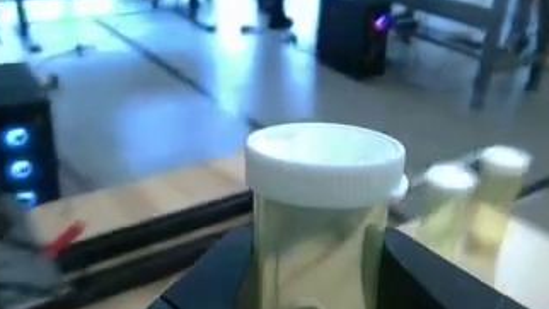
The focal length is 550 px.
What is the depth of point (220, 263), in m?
0.087
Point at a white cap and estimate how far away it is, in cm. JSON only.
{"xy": [319, 164], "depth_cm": 8.3}
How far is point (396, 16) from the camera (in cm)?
361.9
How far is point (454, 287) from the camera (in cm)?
7.9
